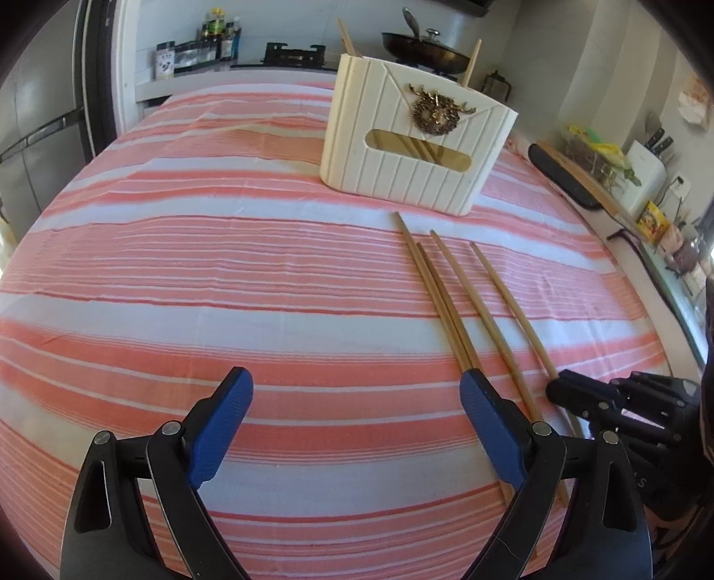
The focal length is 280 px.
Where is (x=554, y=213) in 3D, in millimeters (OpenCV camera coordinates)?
(329, -134, 351)

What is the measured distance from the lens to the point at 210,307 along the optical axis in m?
0.141

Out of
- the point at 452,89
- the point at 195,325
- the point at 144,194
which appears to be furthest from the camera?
the point at 144,194

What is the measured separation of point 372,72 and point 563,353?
0.866 feet

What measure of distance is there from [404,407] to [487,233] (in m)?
0.202

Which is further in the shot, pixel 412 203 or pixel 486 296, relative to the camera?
pixel 412 203

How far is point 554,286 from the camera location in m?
0.229

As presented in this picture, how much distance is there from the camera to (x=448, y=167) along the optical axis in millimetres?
216

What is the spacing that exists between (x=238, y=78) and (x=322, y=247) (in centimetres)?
58.0

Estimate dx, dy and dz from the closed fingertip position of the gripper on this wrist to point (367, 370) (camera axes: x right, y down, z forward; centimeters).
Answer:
(0.7, 0.4, 0.8)

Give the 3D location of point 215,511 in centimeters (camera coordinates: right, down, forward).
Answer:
(-5.9, 9.1, 7.8)

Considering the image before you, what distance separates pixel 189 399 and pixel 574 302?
0.333 m

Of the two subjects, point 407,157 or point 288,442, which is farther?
point 407,157

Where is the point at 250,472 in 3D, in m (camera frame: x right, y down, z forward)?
(-0.045, 0.076, 0.095)

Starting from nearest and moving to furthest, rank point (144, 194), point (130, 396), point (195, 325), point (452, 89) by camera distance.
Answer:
point (130, 396) < point (195, 325) < point (452, 89) < point (144, 194)

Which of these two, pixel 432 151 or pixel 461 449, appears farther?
pixel 432 151

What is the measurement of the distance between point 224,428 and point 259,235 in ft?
0.450

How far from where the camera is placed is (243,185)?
21.8 centimetres

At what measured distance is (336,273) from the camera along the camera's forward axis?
176mm

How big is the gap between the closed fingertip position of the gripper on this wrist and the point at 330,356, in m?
0.016

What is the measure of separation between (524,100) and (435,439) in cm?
120.4

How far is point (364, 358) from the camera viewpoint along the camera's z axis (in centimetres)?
14.2

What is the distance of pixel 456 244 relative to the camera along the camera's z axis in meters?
0.222

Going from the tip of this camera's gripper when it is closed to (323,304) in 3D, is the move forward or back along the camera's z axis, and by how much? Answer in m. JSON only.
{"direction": "forward", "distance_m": 0.028}

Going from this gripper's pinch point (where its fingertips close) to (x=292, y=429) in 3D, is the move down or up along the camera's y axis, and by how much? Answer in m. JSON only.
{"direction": "down", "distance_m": 0.026}

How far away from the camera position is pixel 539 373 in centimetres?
15.7

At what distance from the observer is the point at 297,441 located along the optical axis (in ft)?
0.358
